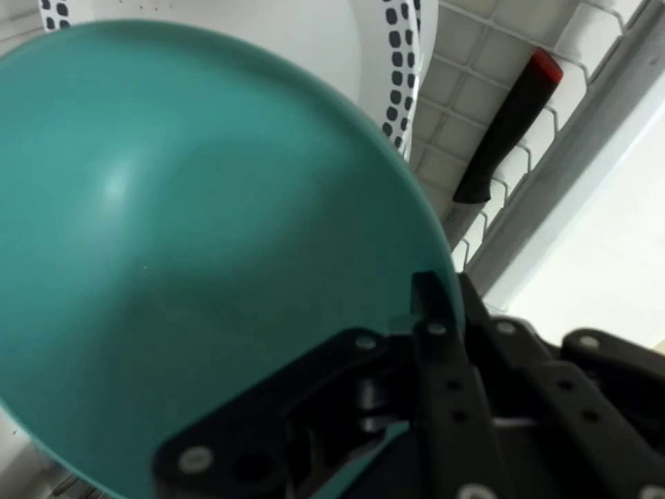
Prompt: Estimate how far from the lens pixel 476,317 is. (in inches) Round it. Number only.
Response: 5

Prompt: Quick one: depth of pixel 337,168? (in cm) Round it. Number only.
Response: 18

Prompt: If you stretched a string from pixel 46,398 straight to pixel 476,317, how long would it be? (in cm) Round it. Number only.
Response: 17

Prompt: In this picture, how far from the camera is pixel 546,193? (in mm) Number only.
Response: 295

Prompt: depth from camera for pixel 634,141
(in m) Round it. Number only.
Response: 0.23

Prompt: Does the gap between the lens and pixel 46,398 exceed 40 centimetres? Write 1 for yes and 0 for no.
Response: 0

